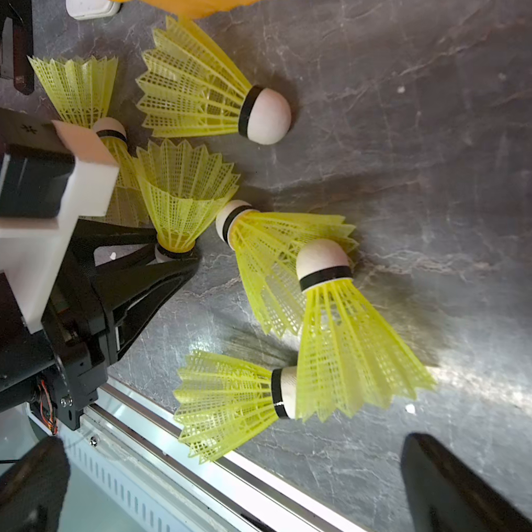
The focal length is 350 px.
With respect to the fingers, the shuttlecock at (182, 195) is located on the left.
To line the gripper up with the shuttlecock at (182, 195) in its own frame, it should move 3.2 centimetres to the left and 2.4 centimetres up.
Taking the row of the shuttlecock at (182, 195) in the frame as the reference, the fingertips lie below it.
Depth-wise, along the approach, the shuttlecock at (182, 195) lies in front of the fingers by 14.2 centimetres.
